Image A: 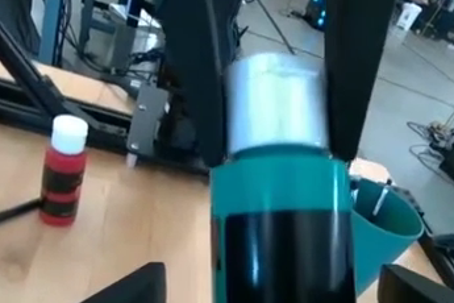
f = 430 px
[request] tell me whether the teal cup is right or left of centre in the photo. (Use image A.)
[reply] right
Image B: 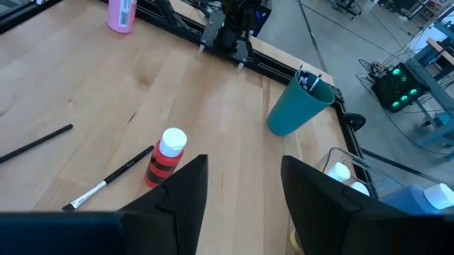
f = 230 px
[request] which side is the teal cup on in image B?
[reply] right
